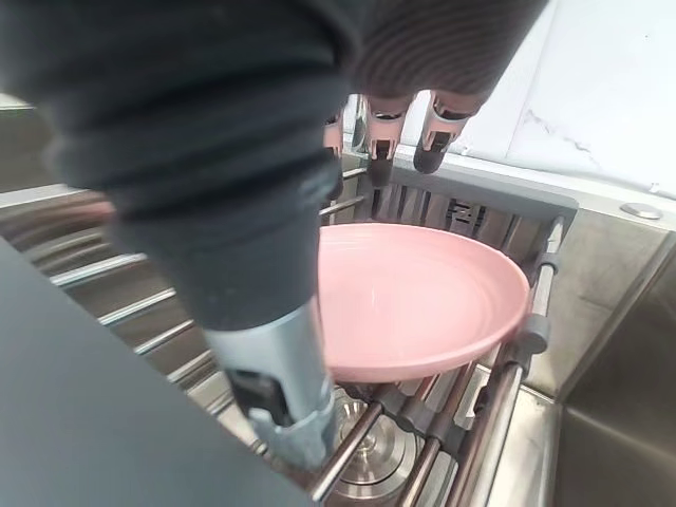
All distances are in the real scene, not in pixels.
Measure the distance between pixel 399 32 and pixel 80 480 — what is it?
0.407 ft

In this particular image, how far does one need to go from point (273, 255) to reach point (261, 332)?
0.015 meters

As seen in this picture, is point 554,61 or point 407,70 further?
point 554,61

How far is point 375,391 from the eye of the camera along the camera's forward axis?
0.566 ft

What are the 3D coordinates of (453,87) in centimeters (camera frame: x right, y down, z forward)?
(3.2, -4.6, 8.2)

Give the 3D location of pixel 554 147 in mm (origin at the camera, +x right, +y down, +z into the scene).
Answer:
(279, -147, 397)

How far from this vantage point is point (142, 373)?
0.097m

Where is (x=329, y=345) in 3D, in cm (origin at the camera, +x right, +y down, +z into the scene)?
(0.0, 4.8, 18.9)

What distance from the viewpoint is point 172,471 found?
0.258 ft

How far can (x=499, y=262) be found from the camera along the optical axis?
232 millimetres

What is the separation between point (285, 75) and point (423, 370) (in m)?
0.127

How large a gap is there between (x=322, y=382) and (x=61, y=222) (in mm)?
181

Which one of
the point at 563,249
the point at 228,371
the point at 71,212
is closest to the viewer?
the point at 228,371

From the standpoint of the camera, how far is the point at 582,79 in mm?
361

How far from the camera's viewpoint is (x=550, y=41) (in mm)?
365

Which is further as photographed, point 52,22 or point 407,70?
point 407,70

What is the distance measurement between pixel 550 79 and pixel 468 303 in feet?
1.092

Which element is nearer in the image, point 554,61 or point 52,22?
point 52,22

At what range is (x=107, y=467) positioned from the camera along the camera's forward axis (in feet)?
0.259

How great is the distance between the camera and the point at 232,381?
0.212 feet

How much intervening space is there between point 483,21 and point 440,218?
0.302 metres

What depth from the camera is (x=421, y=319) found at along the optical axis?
222mm

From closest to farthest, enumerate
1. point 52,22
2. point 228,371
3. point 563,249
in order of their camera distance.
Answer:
point 52,22 < point 228,371 < point 563,249
